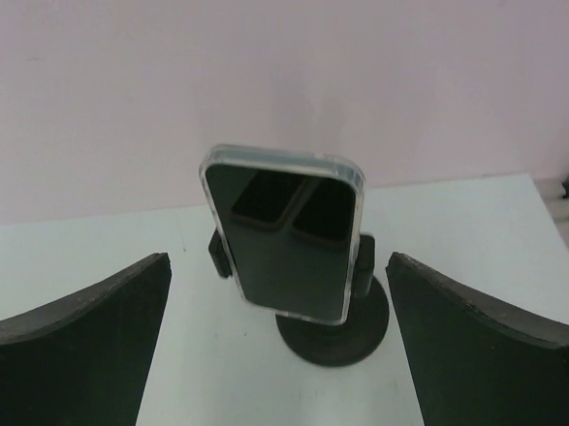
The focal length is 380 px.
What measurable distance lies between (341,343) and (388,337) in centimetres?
4.5

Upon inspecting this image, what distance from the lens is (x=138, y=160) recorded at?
1.401 feet

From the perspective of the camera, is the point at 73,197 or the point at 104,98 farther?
the point at 73,197

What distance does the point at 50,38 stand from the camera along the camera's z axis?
31.3 cm

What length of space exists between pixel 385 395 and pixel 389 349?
0.135 ft

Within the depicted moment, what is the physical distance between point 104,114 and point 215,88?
0.390ft

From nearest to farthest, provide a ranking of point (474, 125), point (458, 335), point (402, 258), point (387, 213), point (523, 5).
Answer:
point (458, 335) < point (402, 258) < point (523, 5) < point (474, 125) < point (387, 213)

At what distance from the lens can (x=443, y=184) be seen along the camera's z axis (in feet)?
1.476

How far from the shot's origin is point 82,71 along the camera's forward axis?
0.338 metres

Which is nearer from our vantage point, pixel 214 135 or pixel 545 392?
pixel 545 392

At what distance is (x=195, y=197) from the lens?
1.574 feet

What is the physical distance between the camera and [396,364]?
34.0 cm

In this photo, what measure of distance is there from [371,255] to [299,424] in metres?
0.189

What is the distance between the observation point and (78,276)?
0.459 meters

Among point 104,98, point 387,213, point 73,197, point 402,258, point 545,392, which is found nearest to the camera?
point 545,392

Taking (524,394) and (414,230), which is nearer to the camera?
(524,394)

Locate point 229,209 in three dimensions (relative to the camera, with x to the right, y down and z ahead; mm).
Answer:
(-29, -2, 196)

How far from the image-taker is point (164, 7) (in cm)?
29.5

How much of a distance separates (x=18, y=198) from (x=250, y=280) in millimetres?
399

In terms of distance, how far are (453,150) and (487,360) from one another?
15.05 inches

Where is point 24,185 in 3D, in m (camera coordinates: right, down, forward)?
(-0.320, -0.034, 0.459)

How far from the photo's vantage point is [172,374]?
1.212ft

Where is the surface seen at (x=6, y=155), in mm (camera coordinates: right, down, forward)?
(-312, -65, 419)
